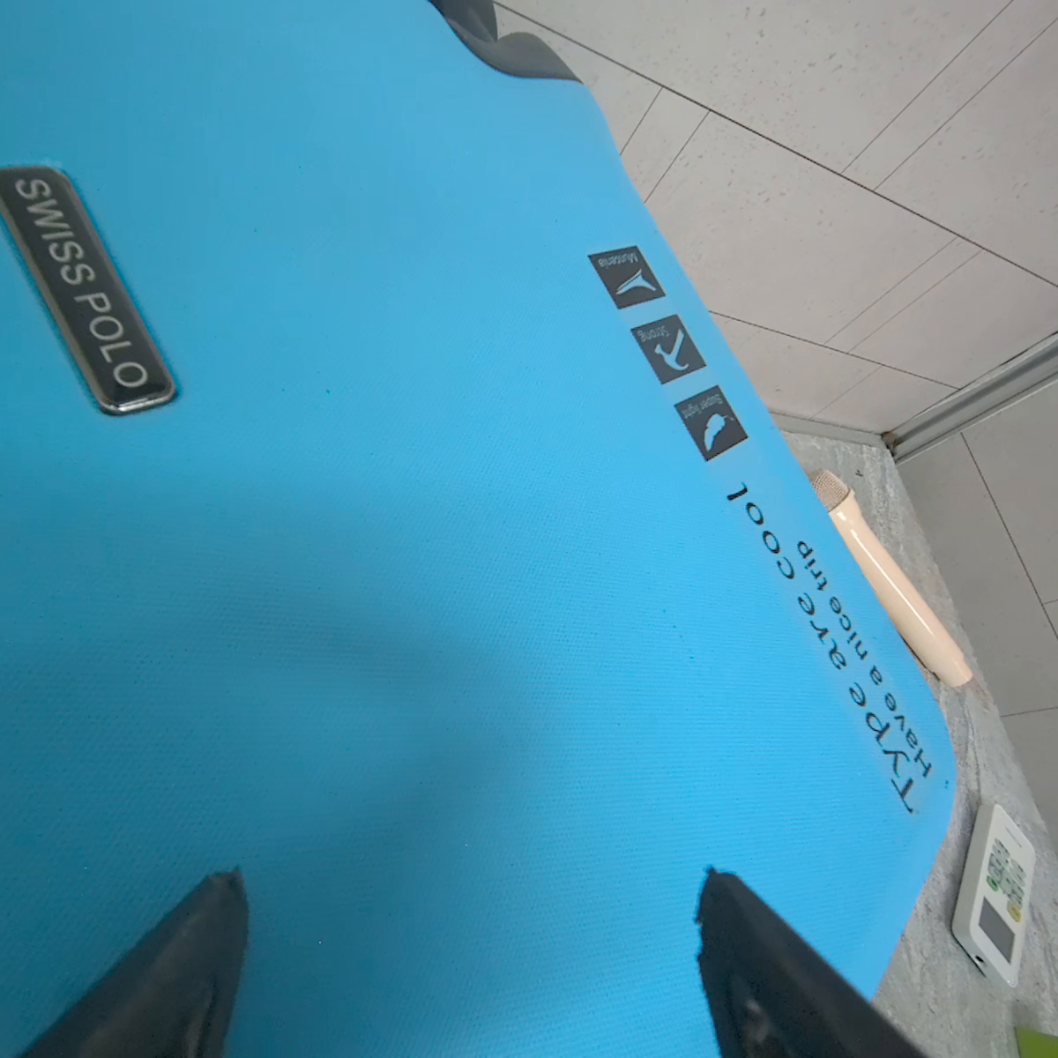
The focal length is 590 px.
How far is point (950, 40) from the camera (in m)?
0.336
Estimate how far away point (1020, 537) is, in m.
0.678
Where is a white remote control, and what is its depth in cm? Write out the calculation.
Location: (991, 912)
Edges: (982, 969), (1008, 816)
Apparent size = √((1008 − 982)² + (969 − 816)²) = 155 px
Actual size ≈ 13.2 cm
Distance = focal length × actual size ÷ apparent size = 590 × 13.2 ÷ 155 = 50.2 cm
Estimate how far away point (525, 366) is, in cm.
17.3
